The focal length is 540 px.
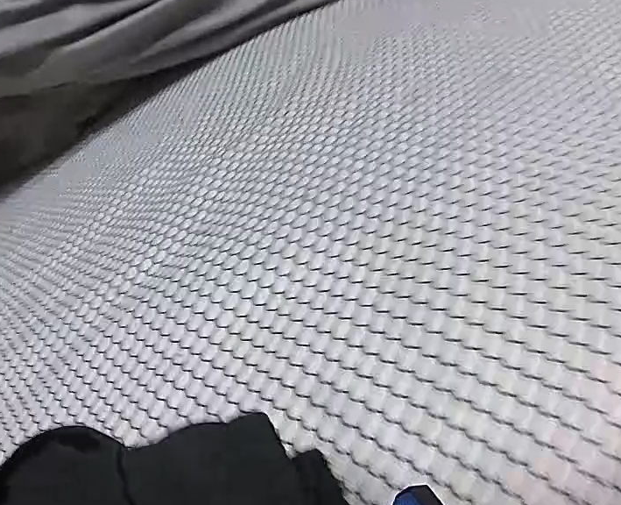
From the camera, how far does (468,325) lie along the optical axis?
197mm

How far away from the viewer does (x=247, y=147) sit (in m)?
0.35

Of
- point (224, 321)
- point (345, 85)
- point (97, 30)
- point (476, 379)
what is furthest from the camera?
point (97, 30)

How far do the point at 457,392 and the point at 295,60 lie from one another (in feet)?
1.05

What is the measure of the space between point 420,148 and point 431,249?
7.3 cm

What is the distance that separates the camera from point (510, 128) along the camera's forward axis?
0.863ft

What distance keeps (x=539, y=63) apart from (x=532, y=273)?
0.526 feet

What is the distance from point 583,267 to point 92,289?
269mm

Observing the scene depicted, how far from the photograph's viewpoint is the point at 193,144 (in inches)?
15.42

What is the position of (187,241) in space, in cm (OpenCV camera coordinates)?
(-7.0, -0.7, 30.2)

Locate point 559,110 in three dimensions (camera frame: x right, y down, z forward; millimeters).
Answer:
(134, -77, 257)

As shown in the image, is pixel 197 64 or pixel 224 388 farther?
pixel 197 64

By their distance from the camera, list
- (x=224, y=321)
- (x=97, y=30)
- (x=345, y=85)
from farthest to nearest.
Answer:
(x=97, y=30) → (x=345, y=85) → (x=224, y=321)

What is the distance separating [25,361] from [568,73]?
0.37 meters

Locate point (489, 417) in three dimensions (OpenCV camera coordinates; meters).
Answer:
(0.062, 0.051, 0.167)

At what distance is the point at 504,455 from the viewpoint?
156 millimetres

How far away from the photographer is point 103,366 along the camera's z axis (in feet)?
0.84

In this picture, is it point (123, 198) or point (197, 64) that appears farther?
point (197, 64)

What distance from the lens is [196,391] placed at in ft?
0.72

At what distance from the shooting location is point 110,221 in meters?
0.36

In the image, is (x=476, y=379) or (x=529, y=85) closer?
(x=476, y=379)

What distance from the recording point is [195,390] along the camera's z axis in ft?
0.72

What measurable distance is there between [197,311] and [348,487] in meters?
0.12
